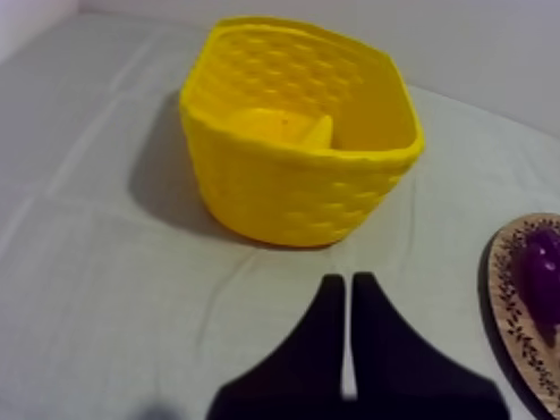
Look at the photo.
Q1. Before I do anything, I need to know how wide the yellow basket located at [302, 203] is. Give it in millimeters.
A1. 183 mm

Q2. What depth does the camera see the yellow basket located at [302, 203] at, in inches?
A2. 12.9 in

